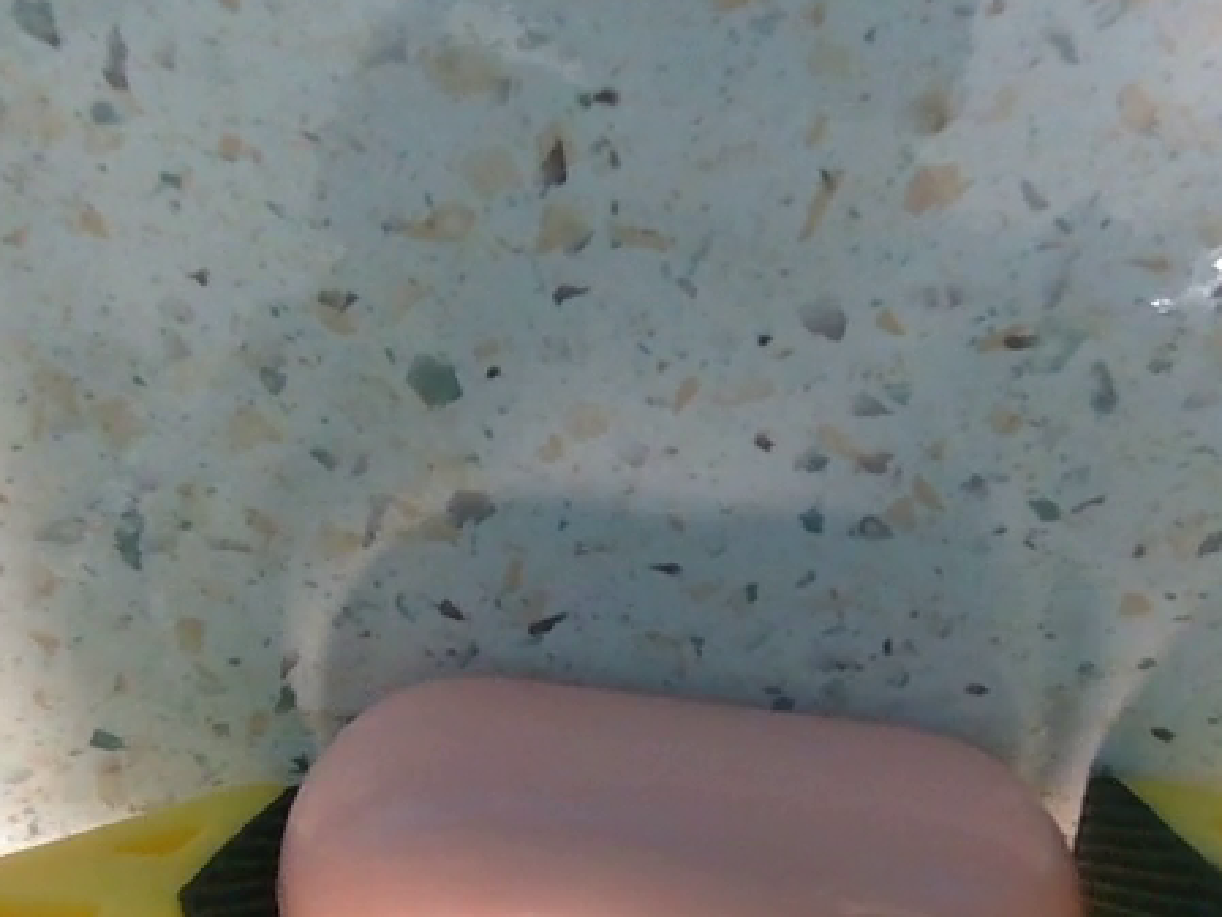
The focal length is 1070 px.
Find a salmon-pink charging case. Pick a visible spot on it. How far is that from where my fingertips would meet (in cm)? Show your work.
Where the fingertips would meet: pixel (700, 839), depth ≈ 9.3 cm
Salmon-pink charging case: pixel (551, 882), depth ≈ 7.3 cm
Ahead = object depth - fingertip depth = 7.3 - 9.3 = -2.0 cm
Right of the fingertips ≈ -1.1 cm
Down from the fingertips ≈ -0.4 cm
Straight-line distance = √(ahead² + right² + down²) = √((-2.0)² + (-1.1)² + (-0.4)²) = 2.3 cm
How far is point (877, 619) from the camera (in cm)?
8.2
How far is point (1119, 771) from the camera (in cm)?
8.7
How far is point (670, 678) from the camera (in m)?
0.085
